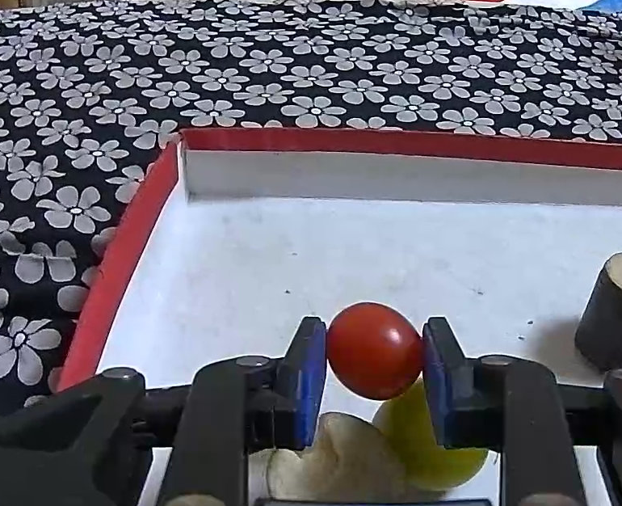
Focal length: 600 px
Estimate depth: the spot at (40, 268). Approx. 23.7 cm
I need to know: is the red cherry tomato at pixel (376, 349) nearer the camera than the spot at (365, 82) is? Answer yes or no. Yes
Which is at less depth: the red-rimmed white tray at pixel (541, 147) or the spot at (567, 361)? The spot at (567, 361)
Determine whether the spot at (206, 226) or the spot at (212, 484) is closer to the camera. The spot at (212, 484)
